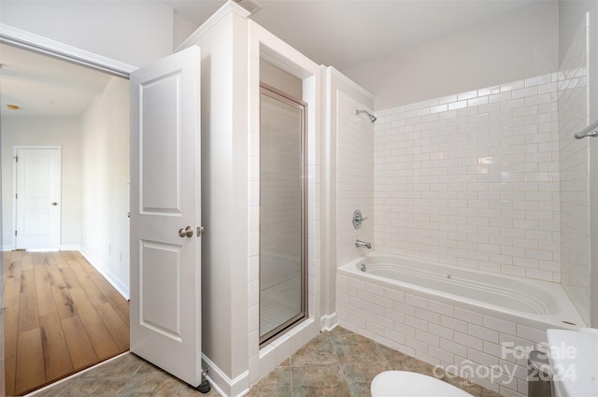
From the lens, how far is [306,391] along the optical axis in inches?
58.4

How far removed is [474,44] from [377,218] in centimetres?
192

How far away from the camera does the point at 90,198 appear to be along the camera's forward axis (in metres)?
4.33

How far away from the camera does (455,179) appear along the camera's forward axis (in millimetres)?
2367

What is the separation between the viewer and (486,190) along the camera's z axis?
2.21 m

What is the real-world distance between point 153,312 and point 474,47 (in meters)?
3.47

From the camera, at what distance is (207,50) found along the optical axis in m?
1.56

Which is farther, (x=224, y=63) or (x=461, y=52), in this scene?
(x=461, y=52)

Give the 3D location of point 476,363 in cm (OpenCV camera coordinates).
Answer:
(115, 107, 157)

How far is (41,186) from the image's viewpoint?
4945 mm

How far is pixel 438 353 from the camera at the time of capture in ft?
5.62

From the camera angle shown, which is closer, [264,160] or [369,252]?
[264,160]

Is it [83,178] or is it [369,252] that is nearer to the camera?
[369,252]

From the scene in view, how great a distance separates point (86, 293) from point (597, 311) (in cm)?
427

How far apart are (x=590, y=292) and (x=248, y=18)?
99.5 inches

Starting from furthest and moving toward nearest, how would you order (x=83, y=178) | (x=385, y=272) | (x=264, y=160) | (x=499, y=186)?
(x=83, y=178) → (x=385, y=272) → (x=499, y=186) → (x=264, y=160)

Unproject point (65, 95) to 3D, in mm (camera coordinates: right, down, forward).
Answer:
(-3718, -1639, 3863)

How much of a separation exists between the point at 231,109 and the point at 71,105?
15.8 feet

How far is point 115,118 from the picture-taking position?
3.10m

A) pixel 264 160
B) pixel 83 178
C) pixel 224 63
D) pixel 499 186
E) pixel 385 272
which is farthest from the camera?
pixel 83 178

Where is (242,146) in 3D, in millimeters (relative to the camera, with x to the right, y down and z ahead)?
(-343, -318, 1472)

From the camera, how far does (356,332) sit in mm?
2121

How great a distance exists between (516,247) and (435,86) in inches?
66.1
